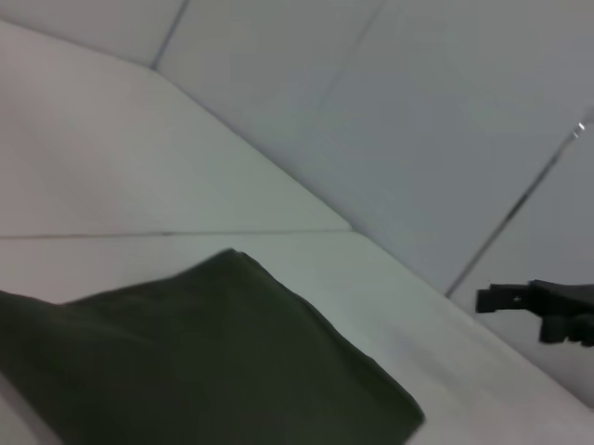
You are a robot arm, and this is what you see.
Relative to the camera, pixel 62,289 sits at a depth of 407 millimeters.
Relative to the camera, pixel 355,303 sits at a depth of 679 millimeters.
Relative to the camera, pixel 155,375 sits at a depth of 379 millimeters.
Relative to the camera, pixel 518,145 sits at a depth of 840 millimeters.
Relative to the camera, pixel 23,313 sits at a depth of 365 millimeters.
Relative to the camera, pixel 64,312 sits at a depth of 386 millimeters.
